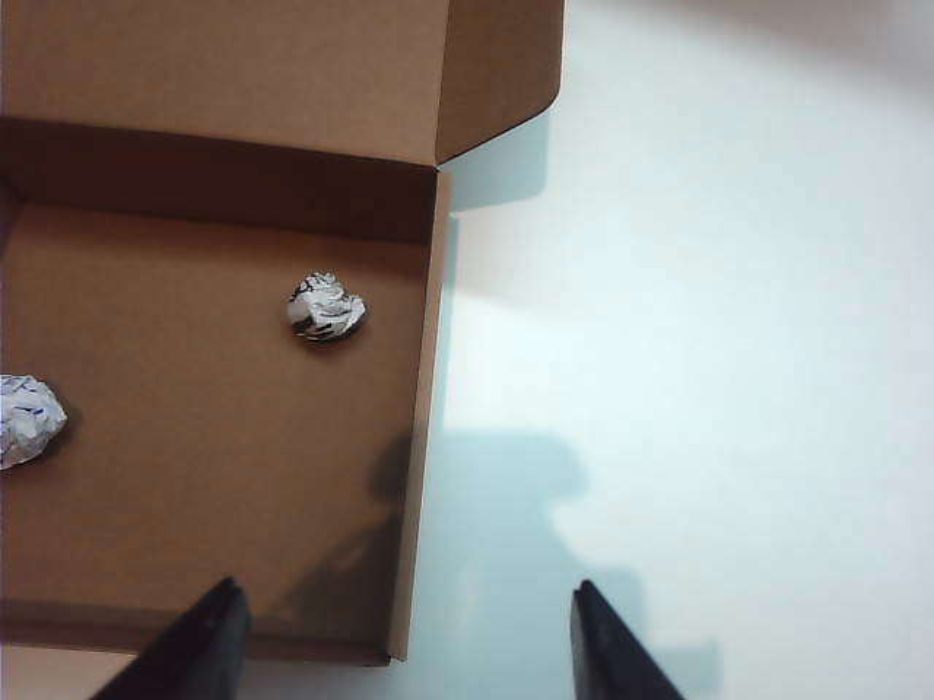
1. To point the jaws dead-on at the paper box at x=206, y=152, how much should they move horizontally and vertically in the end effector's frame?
0.106 metres to the left, 0.007 metres up
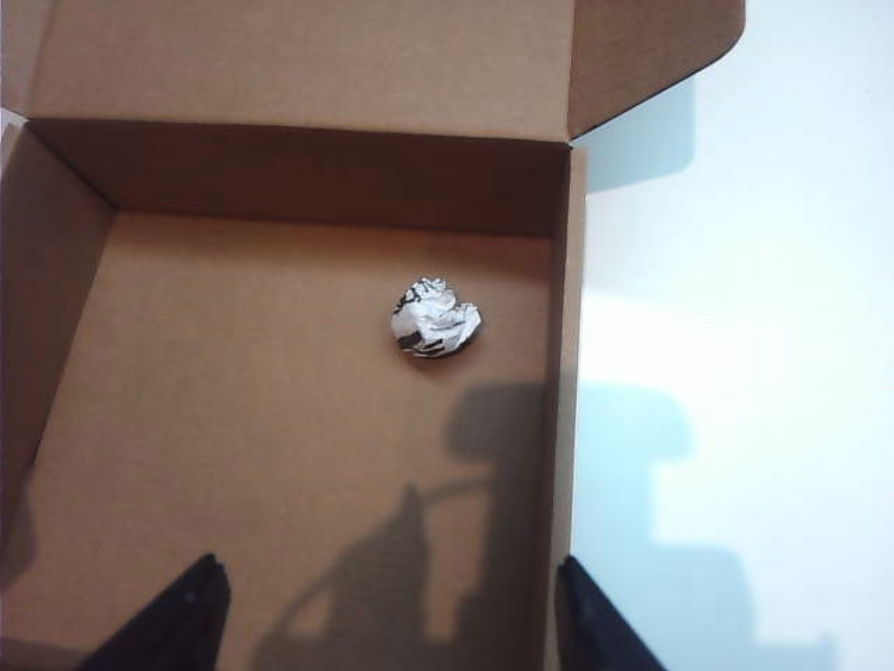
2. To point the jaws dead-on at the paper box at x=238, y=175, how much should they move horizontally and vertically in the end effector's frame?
0.079 metres to the left, 0.005 metres up
